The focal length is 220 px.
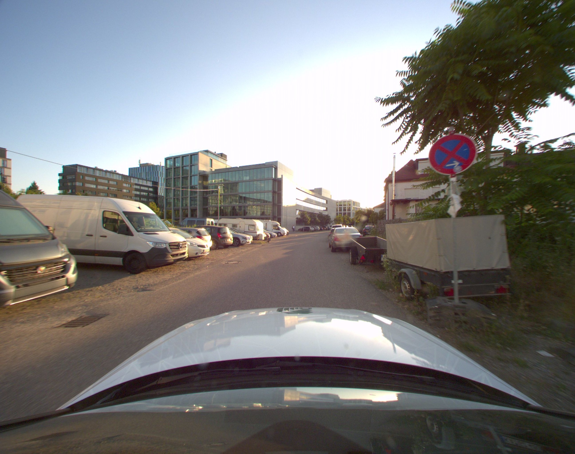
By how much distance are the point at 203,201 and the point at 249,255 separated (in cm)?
6574

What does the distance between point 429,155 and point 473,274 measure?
211cm

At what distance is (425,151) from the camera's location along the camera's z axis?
3339mm

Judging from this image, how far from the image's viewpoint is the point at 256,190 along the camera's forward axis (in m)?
61.1

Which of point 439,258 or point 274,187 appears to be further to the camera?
point 274,187

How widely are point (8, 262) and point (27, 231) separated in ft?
4.10

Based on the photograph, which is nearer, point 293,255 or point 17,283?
point 17,283

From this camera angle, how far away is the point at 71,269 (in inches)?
183

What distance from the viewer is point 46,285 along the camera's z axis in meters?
4.14

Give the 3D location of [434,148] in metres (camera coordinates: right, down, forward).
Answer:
(2.20, -1.17, 3.31)

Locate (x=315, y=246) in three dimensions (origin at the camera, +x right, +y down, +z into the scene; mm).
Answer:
(1841, 1633, 16796)

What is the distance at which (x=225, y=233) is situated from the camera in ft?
49.4

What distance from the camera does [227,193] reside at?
64725 millimetres

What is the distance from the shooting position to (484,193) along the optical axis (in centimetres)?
443

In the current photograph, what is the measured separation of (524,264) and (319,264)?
228 inches

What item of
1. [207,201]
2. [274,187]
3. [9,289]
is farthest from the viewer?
[207,201]

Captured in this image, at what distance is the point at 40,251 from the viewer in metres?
4.31

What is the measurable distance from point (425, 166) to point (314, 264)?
19.8 feet

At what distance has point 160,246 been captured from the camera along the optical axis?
24.3 ft

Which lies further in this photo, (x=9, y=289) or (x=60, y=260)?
(x=60, y=260)

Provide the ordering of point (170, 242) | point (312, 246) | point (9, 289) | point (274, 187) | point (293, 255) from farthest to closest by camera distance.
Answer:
1. point (274, 187)
2. point (312, 246)
3. point (293, 255)
4. point (170, 242)
5. point (9, 289)

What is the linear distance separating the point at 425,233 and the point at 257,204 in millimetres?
58536

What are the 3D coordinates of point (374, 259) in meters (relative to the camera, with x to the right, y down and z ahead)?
(2.71, 1.10, 7.03)
